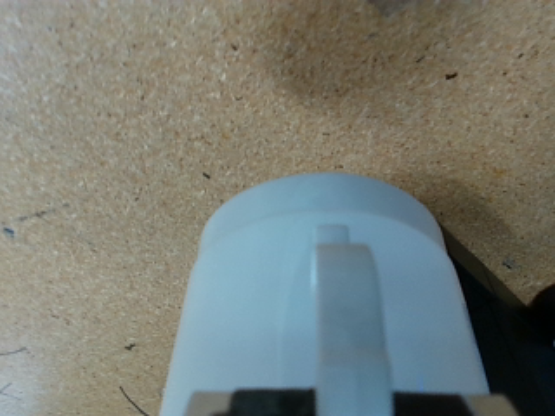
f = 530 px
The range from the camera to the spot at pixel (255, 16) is 20.4cm.
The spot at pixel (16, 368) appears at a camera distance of 35.4cm.
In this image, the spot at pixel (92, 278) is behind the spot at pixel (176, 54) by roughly 8.7cm.
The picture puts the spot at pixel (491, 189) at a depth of 28.2cm.
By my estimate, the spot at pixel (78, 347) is 34.4cm from the camera.
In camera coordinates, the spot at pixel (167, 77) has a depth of 21.8cm.
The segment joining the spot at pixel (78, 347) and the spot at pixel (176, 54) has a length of 21.9cm.
